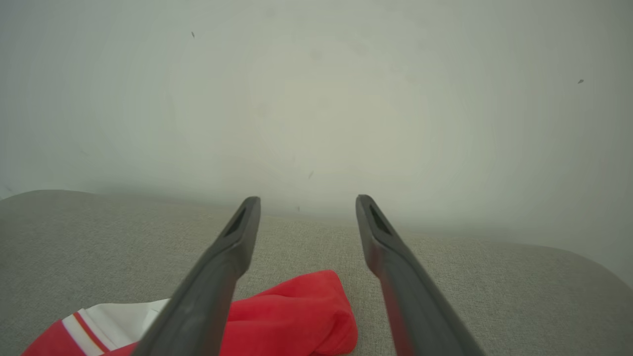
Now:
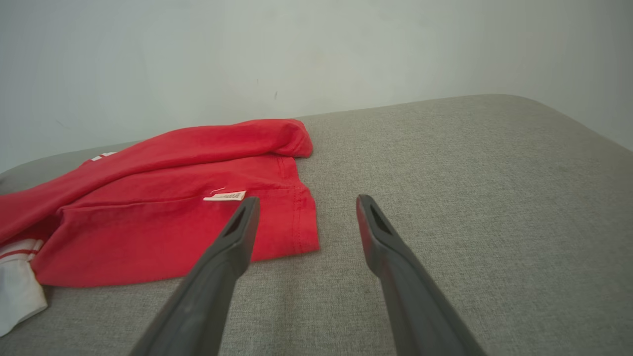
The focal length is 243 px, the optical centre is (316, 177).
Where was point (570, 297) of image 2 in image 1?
out of view
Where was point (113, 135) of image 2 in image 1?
[51, 156]
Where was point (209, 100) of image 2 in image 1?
[171, 152]
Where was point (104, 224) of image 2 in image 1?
out of view
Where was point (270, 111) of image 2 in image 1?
[242, 180]
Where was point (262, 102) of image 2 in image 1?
[234, 170]
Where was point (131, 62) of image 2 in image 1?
[83, 89]
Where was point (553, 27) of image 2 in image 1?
[570, 179]
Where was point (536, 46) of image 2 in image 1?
[546, 191]
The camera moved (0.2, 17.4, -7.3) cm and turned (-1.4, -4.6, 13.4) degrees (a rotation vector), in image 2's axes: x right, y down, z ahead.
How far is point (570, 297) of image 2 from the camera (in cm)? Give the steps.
In image 1: out of view, so can't triangulate
Depth ≈ 13.1 cm
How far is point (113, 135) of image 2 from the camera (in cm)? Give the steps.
In image 1: (51, 156)
Lens distortion: too large to triangulate
Depth ≈ 59.1 cm
